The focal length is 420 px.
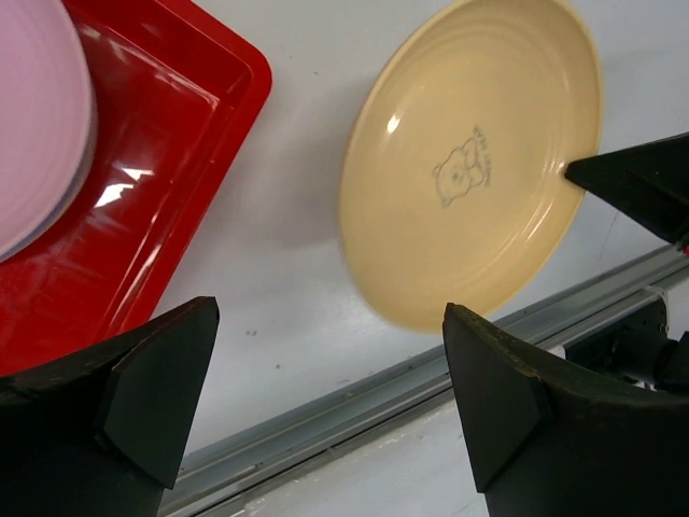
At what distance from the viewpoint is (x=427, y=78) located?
225 mm

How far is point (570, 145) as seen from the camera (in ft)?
0.955

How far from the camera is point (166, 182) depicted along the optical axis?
1.011 ft

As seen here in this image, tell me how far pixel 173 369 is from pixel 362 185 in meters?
0.142

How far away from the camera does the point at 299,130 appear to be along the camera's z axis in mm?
348

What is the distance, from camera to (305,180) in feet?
1.170

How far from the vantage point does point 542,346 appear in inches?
20.24

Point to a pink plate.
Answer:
[32,119]

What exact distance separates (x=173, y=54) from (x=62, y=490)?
0.280 meters

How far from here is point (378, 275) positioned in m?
0.249

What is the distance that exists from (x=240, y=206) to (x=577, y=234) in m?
0.401

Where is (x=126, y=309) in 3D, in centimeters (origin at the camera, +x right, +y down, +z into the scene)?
(-13.7, 2.9, 26.3)

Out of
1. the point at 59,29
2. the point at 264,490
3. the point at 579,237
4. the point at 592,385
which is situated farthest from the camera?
the point at 579,237

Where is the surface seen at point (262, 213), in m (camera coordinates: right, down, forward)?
(-0.067, -0.040, 0.345)

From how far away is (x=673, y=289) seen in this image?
59.7 centimetres

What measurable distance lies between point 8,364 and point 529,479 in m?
0.333

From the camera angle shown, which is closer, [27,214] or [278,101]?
[27,214]

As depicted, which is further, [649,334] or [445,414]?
[649,334]
